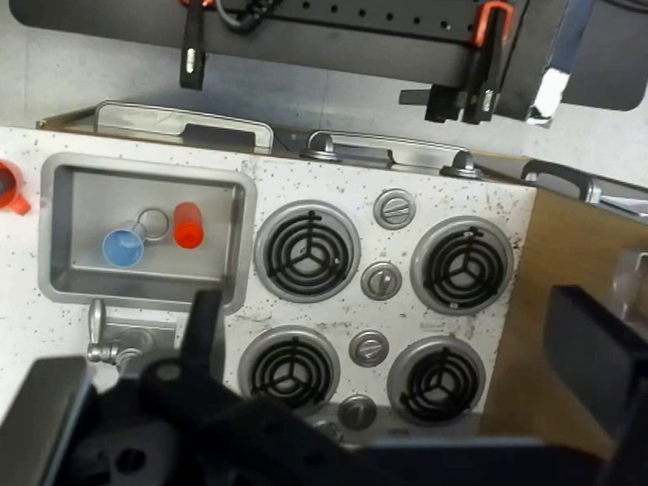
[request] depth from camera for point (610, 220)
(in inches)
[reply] 25.3
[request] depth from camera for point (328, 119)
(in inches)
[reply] 49.1
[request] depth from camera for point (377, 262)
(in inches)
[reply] 29.8
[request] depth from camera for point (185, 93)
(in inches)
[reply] 46.9
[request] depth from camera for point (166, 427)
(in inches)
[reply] 4.0
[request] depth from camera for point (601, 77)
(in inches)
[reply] 23.2
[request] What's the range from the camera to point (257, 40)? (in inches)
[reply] 20.6
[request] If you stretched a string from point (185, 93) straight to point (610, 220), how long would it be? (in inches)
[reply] 33.3
